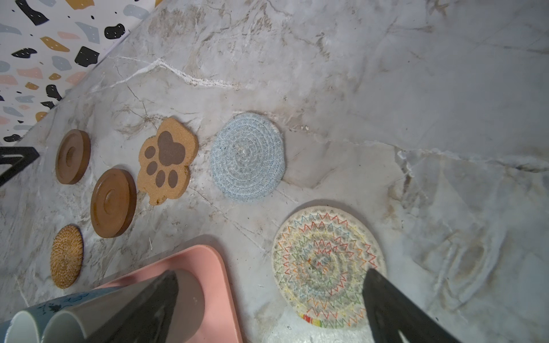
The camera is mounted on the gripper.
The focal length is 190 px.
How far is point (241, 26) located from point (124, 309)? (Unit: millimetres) ~317 mm
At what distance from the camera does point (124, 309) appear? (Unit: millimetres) Around 69 mm.
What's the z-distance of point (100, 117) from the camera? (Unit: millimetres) The camera is 391 mm from point (100, 117).
